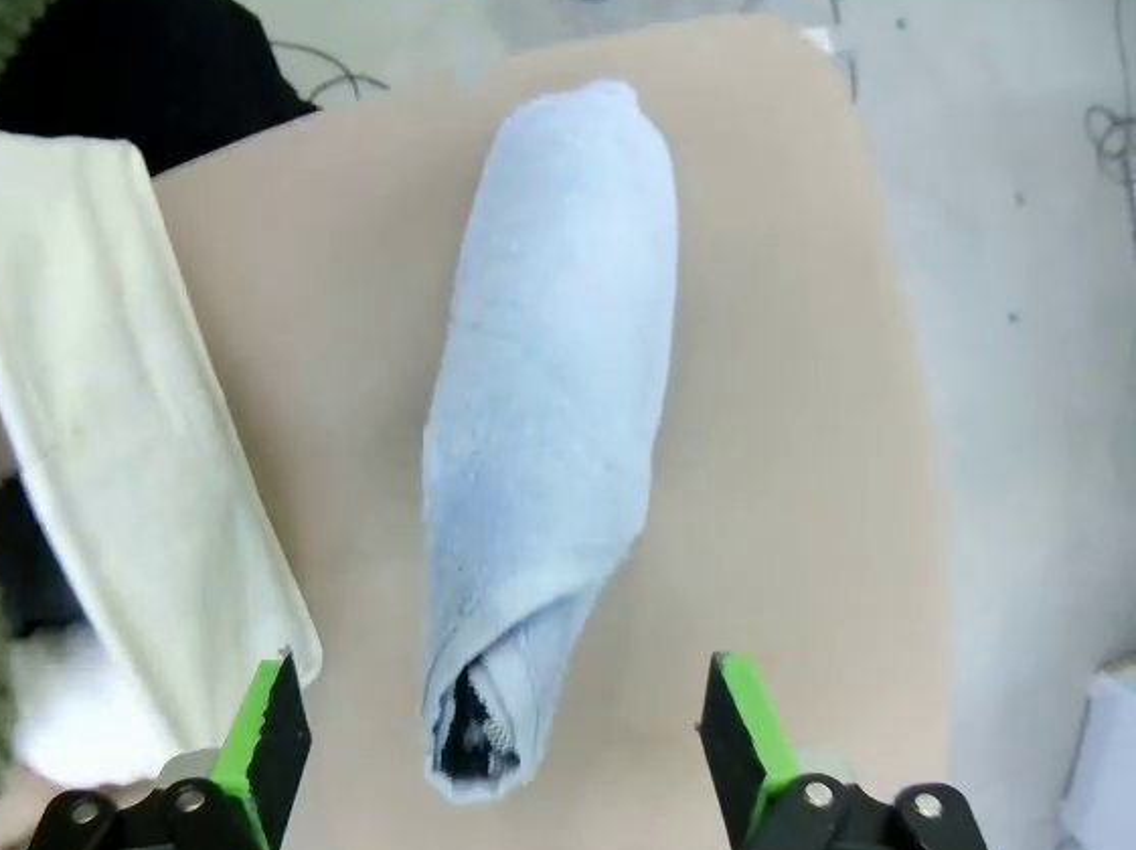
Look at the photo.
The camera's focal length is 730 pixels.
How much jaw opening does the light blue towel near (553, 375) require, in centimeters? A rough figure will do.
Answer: 6
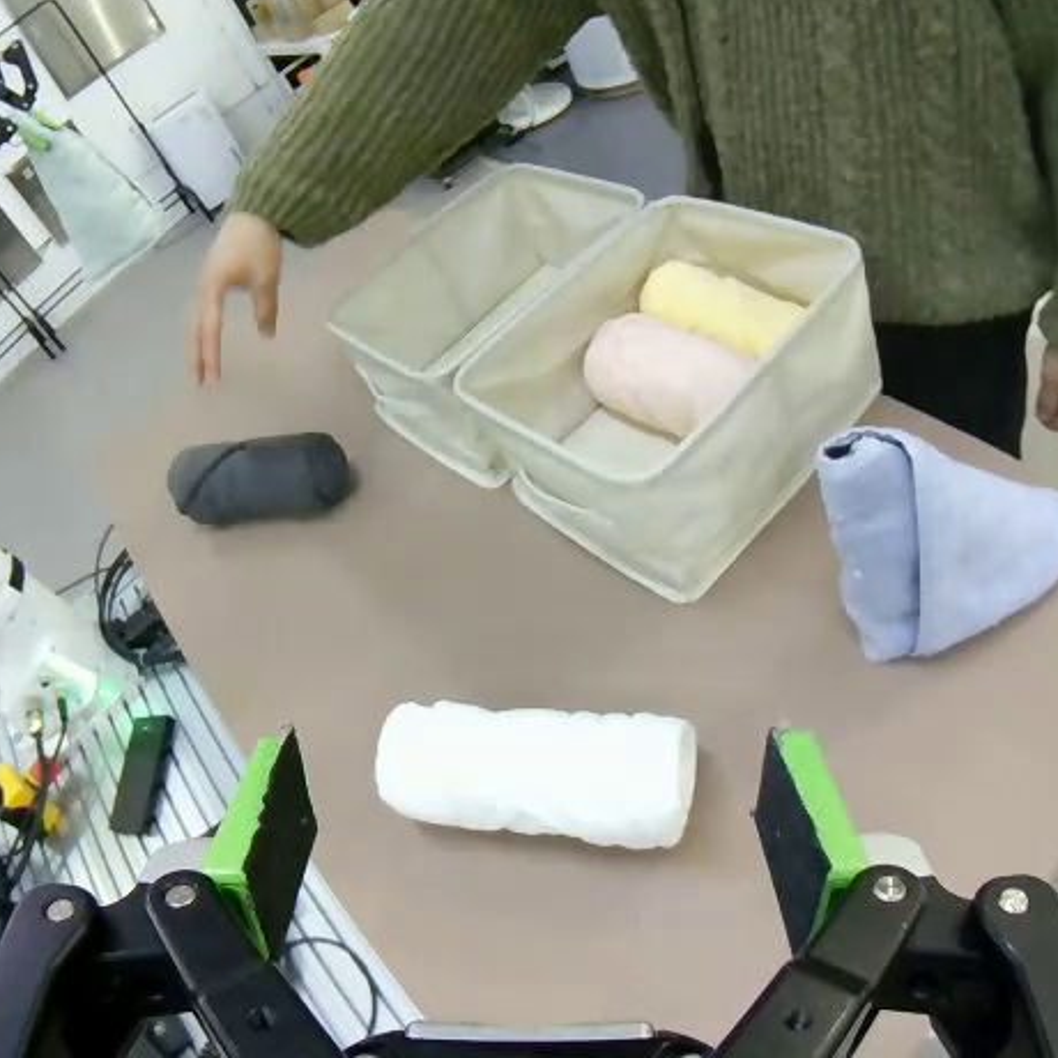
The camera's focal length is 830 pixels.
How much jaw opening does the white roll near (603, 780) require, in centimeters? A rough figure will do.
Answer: 8
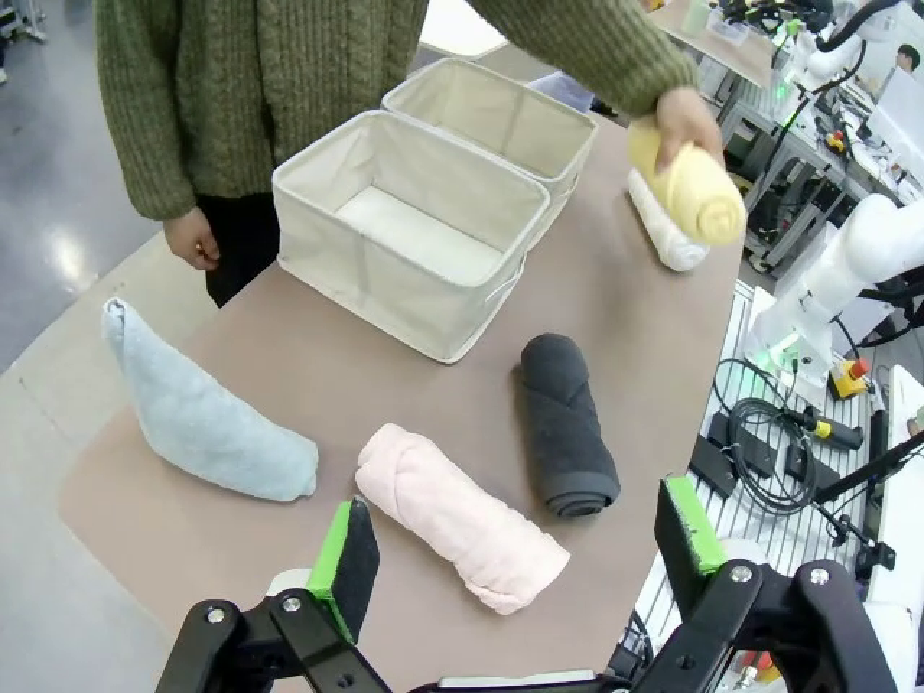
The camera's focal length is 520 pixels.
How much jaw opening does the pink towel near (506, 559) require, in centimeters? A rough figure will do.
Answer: 7
